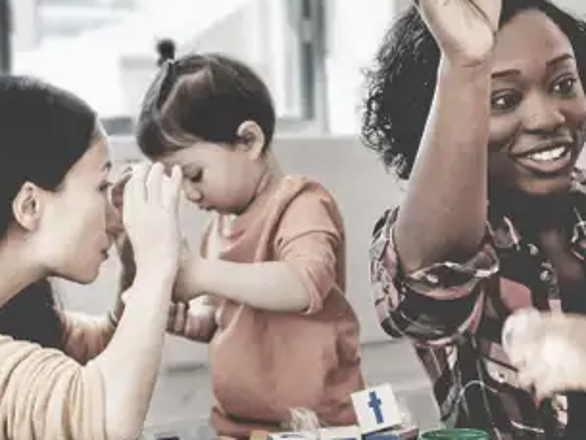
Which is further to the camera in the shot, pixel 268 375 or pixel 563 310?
pixel 268 375

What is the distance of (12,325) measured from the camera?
113cm

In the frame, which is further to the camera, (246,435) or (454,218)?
(246,435)

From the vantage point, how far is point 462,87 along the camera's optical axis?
1.02m

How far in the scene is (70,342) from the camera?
1.13m

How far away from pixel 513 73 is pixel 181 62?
0.38 metres

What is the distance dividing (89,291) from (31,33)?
10.9 inches

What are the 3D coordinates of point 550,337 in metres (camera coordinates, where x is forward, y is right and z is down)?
(1.01, 0.22, 0.10)

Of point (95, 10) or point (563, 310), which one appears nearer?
point (563, 310)

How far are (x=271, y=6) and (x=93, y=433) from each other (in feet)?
1.63

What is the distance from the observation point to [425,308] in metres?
1.09

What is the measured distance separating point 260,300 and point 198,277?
74 mm

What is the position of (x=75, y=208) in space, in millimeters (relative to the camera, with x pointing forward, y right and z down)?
(1155, -210, -11)

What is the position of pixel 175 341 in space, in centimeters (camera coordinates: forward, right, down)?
(119, -12, 12)

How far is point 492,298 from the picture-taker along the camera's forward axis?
103 cm

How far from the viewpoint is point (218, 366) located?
124cm

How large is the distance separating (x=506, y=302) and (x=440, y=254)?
0.23 ft

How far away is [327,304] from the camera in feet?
4.01

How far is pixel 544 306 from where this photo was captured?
1013mm

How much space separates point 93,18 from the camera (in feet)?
4.11

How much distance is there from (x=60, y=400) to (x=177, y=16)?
44 centimetres
